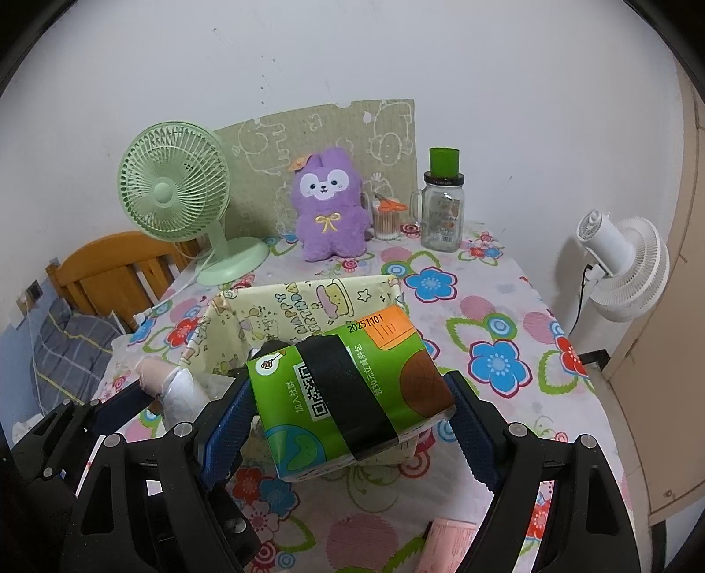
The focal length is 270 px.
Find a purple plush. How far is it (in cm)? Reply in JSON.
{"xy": [326, 187], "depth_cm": 45.6}
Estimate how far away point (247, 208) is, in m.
0.578
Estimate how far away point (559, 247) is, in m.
0.591
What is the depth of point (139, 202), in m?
0.330
